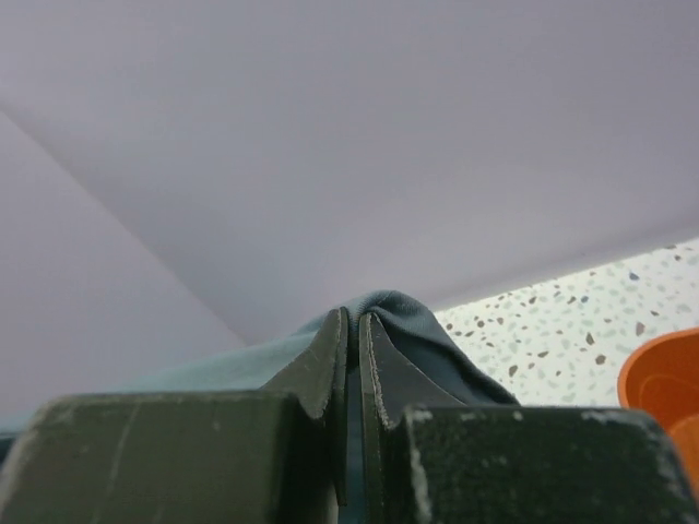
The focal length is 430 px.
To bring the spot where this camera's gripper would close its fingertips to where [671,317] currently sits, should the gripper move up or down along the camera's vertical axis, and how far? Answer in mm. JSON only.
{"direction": "down", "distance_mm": 58}

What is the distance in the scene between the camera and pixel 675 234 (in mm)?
767

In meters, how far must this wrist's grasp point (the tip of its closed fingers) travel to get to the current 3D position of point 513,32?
0.64

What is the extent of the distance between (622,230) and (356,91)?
0.55m

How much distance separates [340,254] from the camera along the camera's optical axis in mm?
963

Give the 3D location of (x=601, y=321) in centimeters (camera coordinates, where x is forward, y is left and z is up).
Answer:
(72.5, -41.3, -9.0)

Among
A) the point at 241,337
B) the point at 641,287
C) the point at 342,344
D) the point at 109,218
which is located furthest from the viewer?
the point at 241,337

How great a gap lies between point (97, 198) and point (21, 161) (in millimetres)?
155

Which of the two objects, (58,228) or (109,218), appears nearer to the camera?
(58,228)

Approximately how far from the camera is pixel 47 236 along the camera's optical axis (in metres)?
0.89

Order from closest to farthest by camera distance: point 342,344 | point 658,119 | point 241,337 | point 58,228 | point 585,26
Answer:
point 342,344 → point 585,26 → point 658,119 → point 58,228 → point 241,337

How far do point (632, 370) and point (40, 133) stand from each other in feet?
3.75

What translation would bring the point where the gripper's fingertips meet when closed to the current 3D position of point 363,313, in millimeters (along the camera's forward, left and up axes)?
(-13, -3, 4)

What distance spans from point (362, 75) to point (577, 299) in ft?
1.80

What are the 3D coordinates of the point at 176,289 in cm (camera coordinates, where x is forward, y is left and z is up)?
(111.8, 47.5, -5.5)

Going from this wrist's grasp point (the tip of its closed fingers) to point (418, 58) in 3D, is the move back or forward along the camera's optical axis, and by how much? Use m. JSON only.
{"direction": "forward", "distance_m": 0.518}

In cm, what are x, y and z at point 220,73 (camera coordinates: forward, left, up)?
(74.4, 24.1, 34.0)

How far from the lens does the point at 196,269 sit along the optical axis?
1.09 metres

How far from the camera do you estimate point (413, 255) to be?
3.039ft

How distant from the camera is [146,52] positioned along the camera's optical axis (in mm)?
743

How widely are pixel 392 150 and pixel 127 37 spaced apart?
0.50 m

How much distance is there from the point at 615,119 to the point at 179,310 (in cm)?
103.2

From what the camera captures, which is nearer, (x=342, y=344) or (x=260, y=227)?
(x=342, y=344)

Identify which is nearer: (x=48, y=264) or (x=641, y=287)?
(x=641, y=287)

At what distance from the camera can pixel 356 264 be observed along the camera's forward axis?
972 millimetres

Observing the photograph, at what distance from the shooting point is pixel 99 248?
97.4cm

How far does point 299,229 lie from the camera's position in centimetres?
93.8
